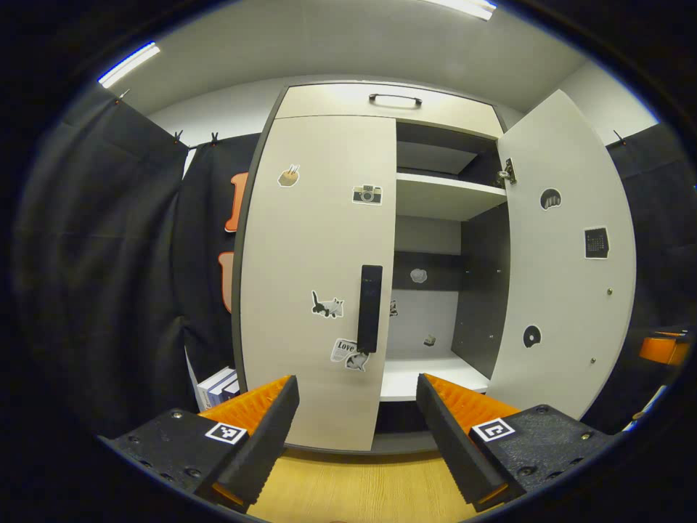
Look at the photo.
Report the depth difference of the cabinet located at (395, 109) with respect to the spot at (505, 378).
2.5 inches.

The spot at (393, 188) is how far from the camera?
14.1 inches.

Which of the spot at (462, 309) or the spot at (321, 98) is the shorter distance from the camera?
The spot at (321, 98).

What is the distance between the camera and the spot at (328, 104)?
15.3 inches.

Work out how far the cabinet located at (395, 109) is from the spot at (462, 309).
23.6 inches.

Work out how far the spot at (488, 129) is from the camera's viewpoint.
14.3 inches.

